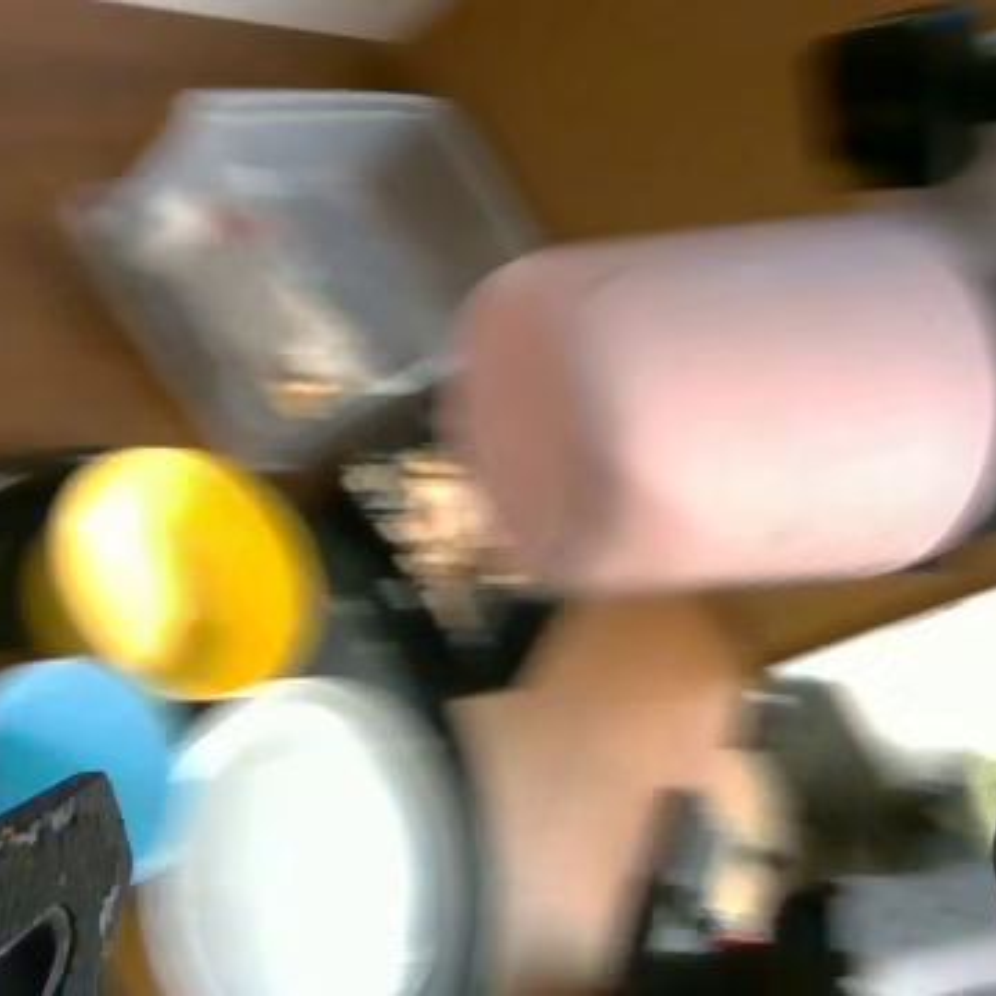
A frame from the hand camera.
<question>left or right of the gripper, the small yellow bowl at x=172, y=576?</question>
<answer>Left.</answer>
<question>After a 490 mm push forward along its pointing axis, is the end effector still shy of the small yellow bowl? (yes/no)</question>
<answer>No.</answer>
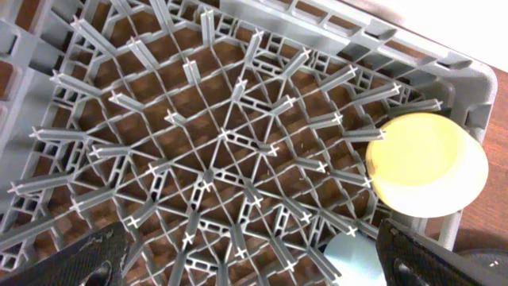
<question>left or right of the gripper, the small yellow bowl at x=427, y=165?</question>
<answer>Right.</answer>
<question>After a 300 mm push forward along its pointing axis, is the end effector still shy of the small yellow bowl? (yes/no)</question>
<answer>No.</answer>
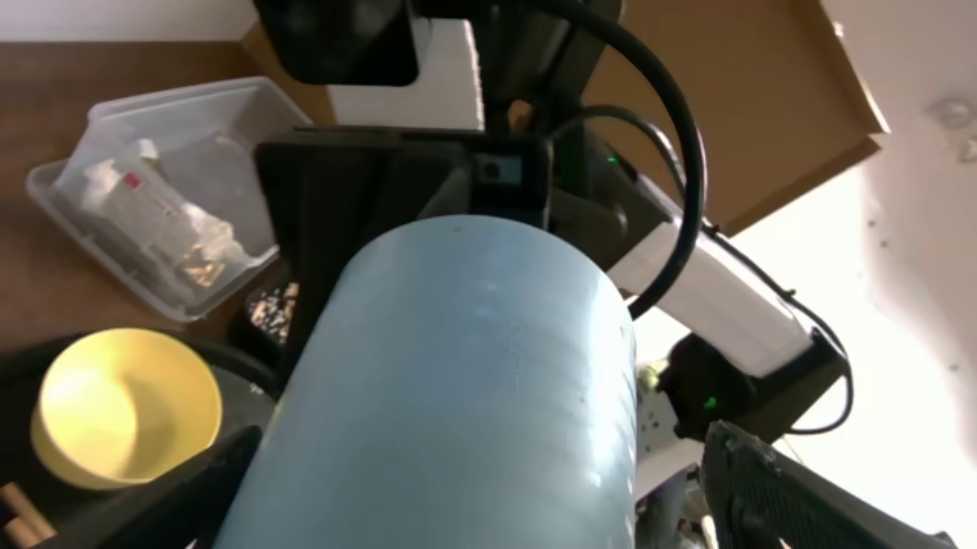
<question>left or right of the gripper, the small yellow bowl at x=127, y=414?</question>
<answer>Left.</answer>
<question>After a 100 mm push forward along its pointing axis, is the end effector still shy of the small yellow bowl? (yes/no)</question>
<answer>Yes.</answer>
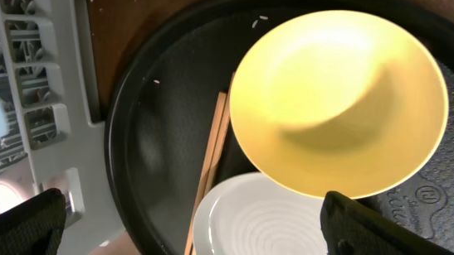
<question>left or right of the gripper, the small yellow bowl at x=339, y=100?</question>
<answer>Right.</answer>
<question>After a 63 mm push forward along its pointing axis, is the end effector still shy of the small yellow bowl? (yes/no)</question>
<answer>Yes.</answer>
